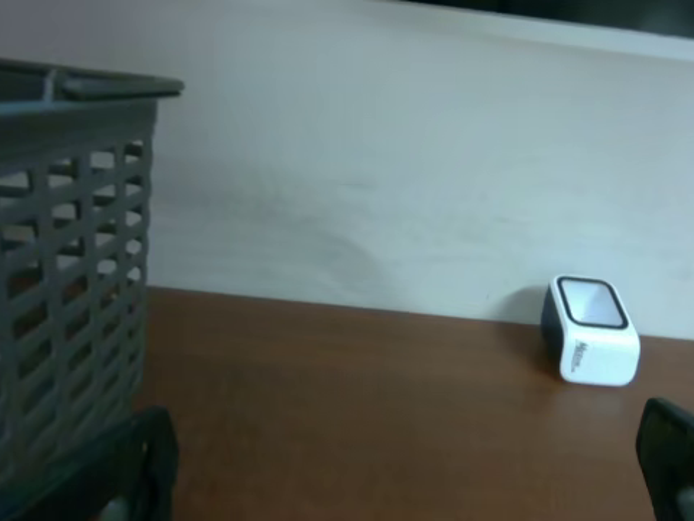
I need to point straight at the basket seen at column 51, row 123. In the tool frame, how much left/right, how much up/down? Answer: 16.2 cm to the left, 3.6 cm up
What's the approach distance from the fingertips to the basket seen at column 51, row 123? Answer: 14.4 cm
